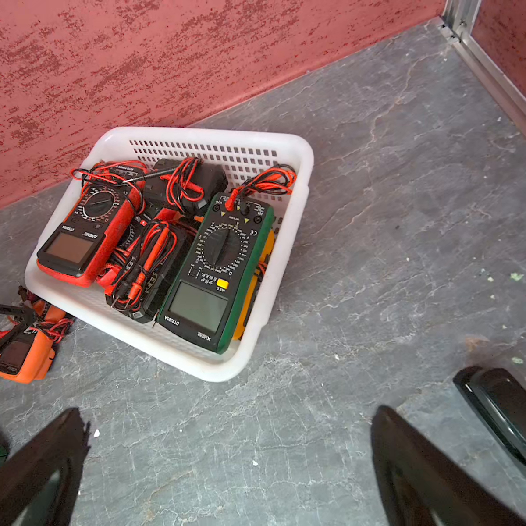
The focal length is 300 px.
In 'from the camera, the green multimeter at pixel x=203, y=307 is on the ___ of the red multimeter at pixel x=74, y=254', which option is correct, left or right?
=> right
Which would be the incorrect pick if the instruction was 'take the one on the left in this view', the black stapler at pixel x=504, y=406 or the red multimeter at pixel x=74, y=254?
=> the black stapler
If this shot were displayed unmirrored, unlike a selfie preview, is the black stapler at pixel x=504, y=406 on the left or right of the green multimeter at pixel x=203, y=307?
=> right
